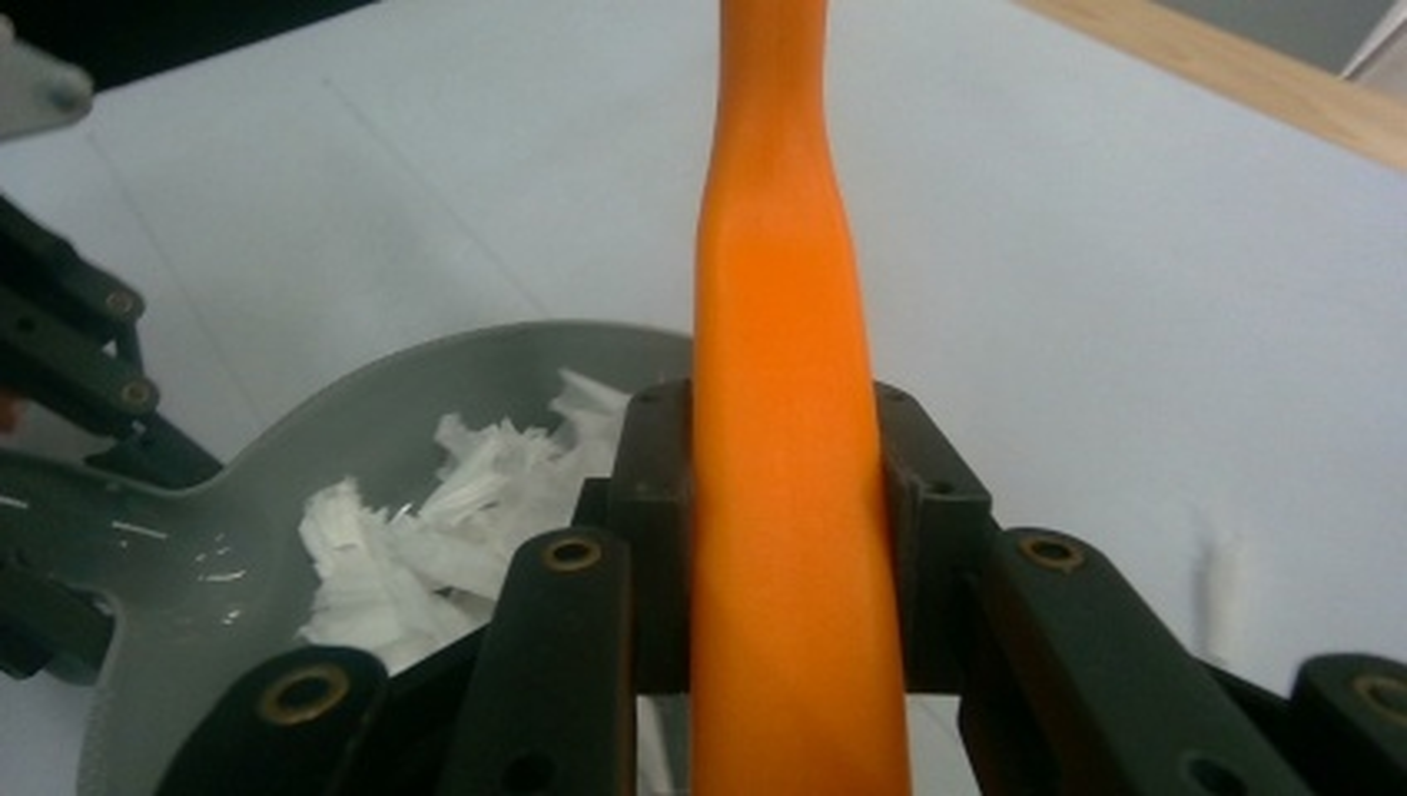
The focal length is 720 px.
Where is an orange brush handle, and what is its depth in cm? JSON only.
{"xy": [798, 674], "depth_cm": 7.4}
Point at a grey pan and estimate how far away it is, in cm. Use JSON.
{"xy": [194, 558], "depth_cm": 17.1}
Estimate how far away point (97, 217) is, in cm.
27.6
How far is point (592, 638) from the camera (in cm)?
6.0
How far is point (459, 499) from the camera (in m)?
0.188
